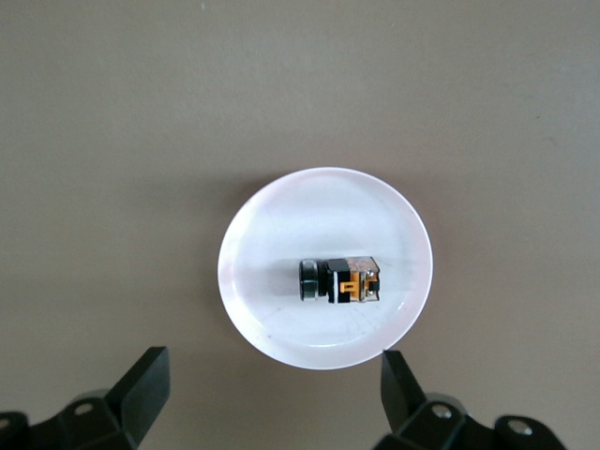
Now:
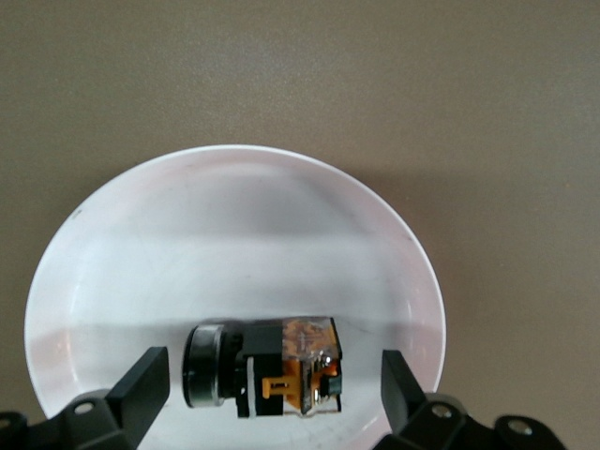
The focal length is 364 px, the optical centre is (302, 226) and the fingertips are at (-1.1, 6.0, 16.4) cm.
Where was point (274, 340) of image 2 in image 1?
[344, 265]
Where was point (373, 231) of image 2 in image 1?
[393, 209]
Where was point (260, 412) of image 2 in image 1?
[339, 301]
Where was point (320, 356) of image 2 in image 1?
[368, 271]
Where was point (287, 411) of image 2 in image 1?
[352, 300]
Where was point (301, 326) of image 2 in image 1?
[355, 260]
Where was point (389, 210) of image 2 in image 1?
[402, 198]
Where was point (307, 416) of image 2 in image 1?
[362, 302]
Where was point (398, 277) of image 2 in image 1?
[407, 235]
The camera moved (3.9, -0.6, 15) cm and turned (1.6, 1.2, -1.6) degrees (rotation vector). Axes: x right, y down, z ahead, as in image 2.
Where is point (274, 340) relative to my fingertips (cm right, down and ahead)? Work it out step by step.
Same point in image 1: (344, 265)
Lens distortion: small
Without the rotation = (344, 265) rotated by (-1.6, -1.2, 1.6) degrees = (335, 276)
Parallax in y = 276 − 340 = -64 px
Pixels from centre = 276 − 226 = 50 px
Depth = (focal length × move down − pixels from centre × move ahead) / parallax = (364 × (-0.6) − 50 × 15) / (-64) = (-218.4 − 750) / (-64) = -968.4 / (-64) = 15.1 cm
Right of the camera = (x − centre x) × depth / focal length = (274 − 302) × 15.1 / 364 = -1.2 cm
Down from the camera = (y − centre y) × depth / focal length = (340 − 226) × 15.1 / 364 = 4.7 cm
From the fingertips = (right, down, depth) − fingertips = (-1.2, 4.7, 15.1) − (-1.1, 6.0, 16.4) = (-0.1, -1.3, -1.3) cm
Between the fingers? maybe
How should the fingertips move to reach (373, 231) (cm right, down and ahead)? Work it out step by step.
Same point in image 1: (393, 209)
Lens distortion: small, but the shift is too small to rely on once the turn is undone
Estimated depth ≈ 16.4 cm
Right of the camera = (x − centre x) × depth / focal length = (373 − 302) × 16.4 / 364 = 3.2 cm
Down from the camera = (y − centre y) × depth / focal length = (231 − 226) × 16.4 / 364 = 0.2 cm
From the fingertips = (right, down, depth) − fingertips = (3.2, 0.2, 16.4) − (-1.1, 6.0, 16.4) = (4.3, -5.8, 0.0) cm
Between the fingers? no
